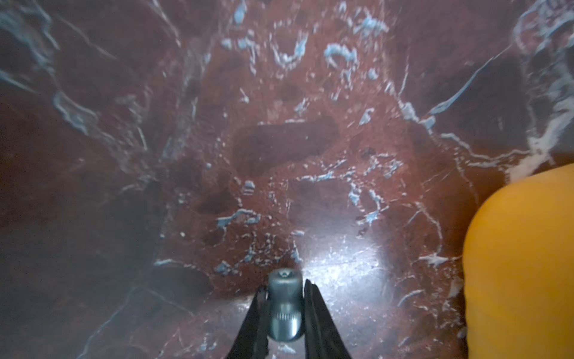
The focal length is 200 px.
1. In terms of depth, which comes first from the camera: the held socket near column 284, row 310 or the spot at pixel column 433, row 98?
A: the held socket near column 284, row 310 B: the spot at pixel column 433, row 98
A
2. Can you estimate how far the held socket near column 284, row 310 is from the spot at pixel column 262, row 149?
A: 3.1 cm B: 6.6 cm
B
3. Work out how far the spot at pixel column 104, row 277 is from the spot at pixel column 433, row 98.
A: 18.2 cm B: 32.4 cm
A
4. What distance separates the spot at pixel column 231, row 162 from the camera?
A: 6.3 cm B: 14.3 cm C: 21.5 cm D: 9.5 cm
D
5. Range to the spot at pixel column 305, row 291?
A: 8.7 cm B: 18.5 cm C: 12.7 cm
A
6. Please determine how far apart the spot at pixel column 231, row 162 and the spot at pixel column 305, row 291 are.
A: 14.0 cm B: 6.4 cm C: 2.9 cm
B
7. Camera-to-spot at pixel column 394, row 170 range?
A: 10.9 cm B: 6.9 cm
A
